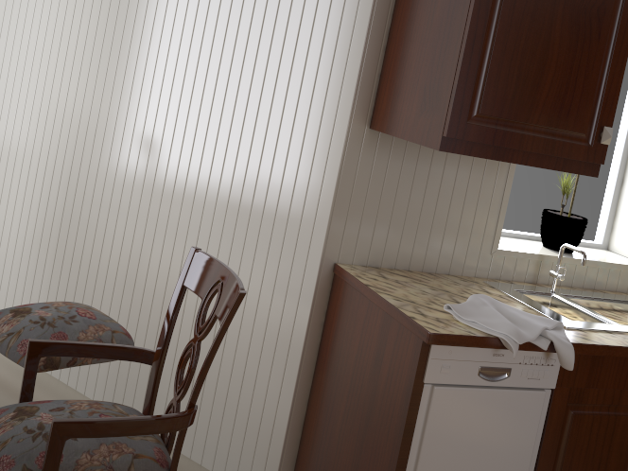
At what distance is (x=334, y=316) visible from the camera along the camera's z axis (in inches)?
106

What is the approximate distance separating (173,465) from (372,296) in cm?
86

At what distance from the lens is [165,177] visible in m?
3.07

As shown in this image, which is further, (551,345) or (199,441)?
(199,441)

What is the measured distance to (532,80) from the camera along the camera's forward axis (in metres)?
2.28

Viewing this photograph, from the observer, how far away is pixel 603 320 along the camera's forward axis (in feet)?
8.78

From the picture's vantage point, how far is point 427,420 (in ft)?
7.40

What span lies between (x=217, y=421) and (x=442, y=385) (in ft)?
3.29

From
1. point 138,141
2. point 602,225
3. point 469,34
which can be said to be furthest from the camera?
point 602,225

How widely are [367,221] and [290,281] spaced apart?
32 centimetres

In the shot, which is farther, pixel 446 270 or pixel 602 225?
pixel 602 225

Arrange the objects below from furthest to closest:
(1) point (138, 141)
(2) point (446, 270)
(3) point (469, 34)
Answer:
1. (1) point (138, 141)
2. (2) point (446, 270)
3. (3) point (469, 34)

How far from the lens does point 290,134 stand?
8.97 ft

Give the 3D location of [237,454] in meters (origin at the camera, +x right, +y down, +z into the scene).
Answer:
(-0.25, 0.72, 2.92)

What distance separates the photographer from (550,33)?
227cm

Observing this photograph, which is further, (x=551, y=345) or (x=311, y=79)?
(x=311, y=79)

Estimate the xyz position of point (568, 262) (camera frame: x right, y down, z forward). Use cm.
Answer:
(92, 9, 306)

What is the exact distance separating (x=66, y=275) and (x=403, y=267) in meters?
1.42

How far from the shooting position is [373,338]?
2.44m

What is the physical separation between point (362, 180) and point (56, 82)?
150cm

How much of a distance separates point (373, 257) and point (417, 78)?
2.14 feet

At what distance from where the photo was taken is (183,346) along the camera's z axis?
3049 mm

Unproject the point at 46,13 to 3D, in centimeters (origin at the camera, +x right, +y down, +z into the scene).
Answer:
(-113, -93, 344)
